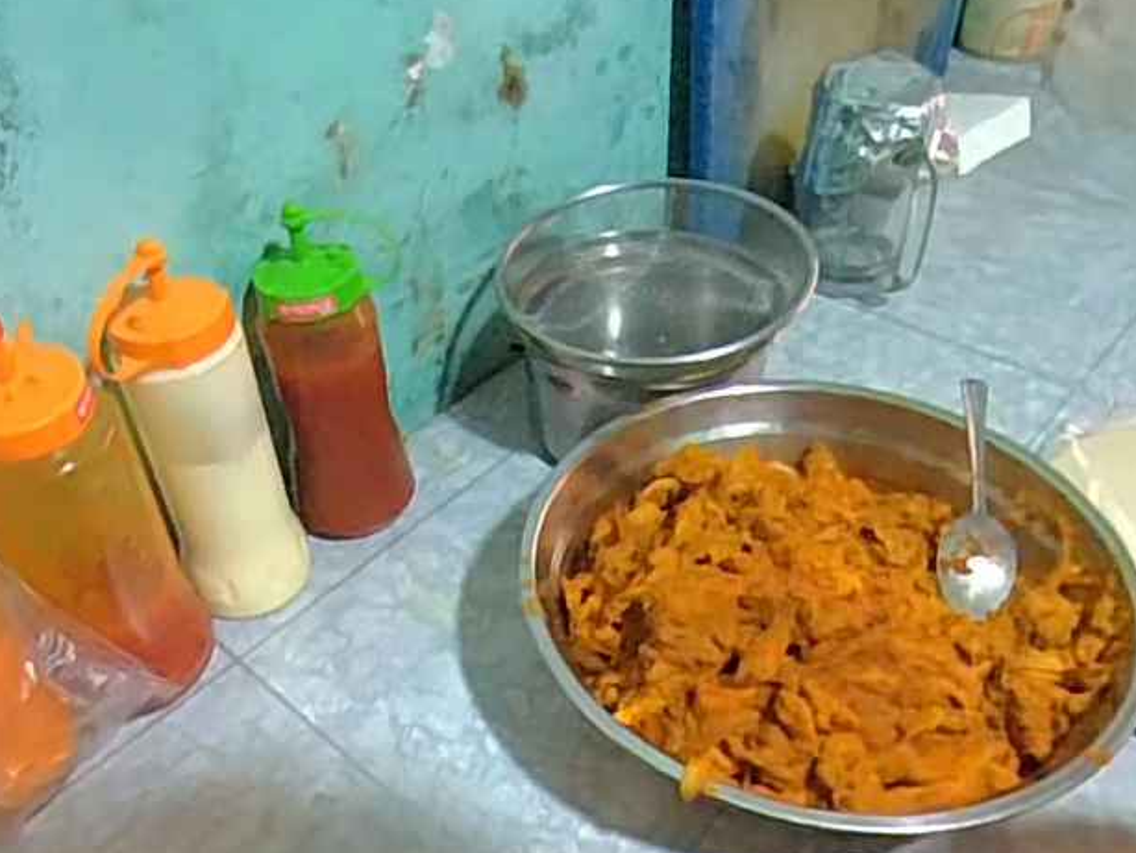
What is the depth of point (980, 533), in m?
0.533
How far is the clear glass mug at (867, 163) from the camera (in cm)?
79.4
